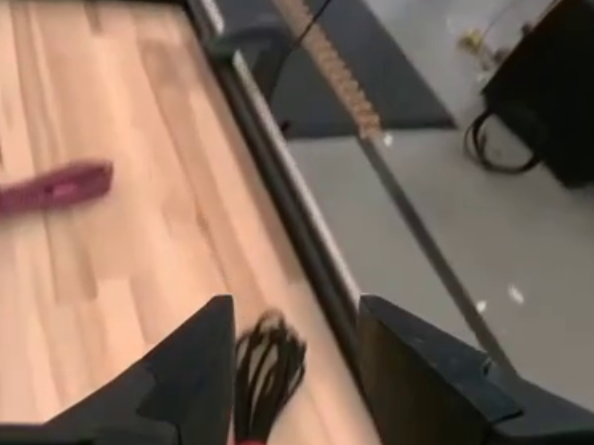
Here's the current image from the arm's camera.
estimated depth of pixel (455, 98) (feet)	8.1
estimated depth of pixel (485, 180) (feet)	7.1
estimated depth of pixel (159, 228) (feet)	1.3
